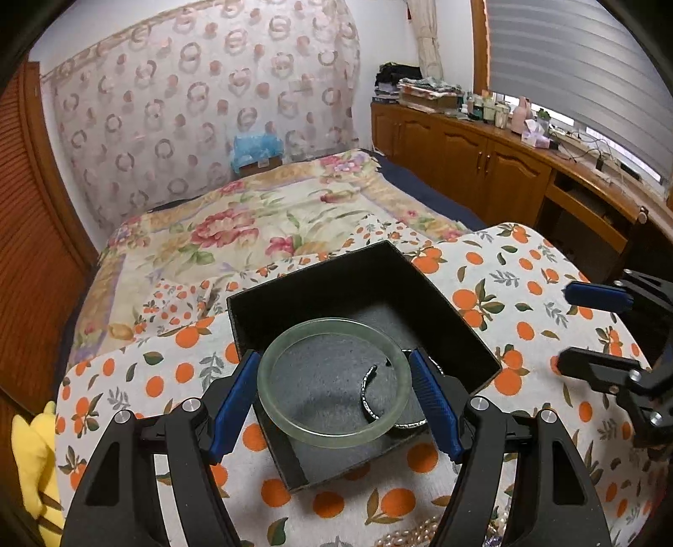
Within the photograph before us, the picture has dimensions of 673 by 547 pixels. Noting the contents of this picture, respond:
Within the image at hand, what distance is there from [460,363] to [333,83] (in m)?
2.050

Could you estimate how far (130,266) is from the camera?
0.733 metres

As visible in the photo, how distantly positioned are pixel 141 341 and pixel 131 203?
191.8 cm

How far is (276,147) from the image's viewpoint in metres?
1.629

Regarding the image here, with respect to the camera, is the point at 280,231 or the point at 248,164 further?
the point at 248,164

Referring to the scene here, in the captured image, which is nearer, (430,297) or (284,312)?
(430,297)

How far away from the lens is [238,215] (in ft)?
3.082

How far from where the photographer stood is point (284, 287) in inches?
6.98

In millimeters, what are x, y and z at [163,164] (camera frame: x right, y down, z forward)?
(-1221, -862, 1381)

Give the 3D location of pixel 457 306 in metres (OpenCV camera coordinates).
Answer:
(0.110, 0.018, 0.218)

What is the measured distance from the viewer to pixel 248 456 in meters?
0.141

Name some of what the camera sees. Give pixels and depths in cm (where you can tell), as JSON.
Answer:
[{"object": "open black box", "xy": [260, 303], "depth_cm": 17.5}, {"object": "silver open bracelet", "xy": [368, 395]}, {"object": "floral bed", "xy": [260, 218], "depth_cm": 90.0}, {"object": "pale green jade bangle", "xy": [295, 429]}, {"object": "yellow plush toy", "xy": [32, 455]}]

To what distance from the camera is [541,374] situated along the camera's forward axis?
0.526ft

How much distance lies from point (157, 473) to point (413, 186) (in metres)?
1.143

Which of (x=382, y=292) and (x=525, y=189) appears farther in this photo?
(x=525, y=189)

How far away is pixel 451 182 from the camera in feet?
4.556

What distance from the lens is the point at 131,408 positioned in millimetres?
157

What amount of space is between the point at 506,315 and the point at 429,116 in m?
1.597
